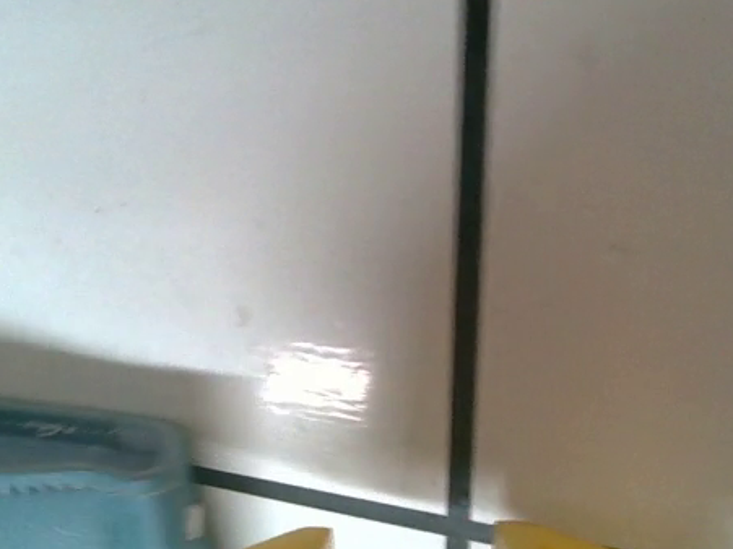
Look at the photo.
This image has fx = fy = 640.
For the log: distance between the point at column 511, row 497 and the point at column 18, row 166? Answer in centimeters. 9.5 centimeters
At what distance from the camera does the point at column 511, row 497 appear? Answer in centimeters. 9.5 centimeters
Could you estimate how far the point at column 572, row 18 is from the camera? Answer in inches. 2.9 inches
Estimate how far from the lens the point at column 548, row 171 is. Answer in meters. 0.079 meters
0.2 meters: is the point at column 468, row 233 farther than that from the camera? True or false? false
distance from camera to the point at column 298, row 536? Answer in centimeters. 8.4 centimeters
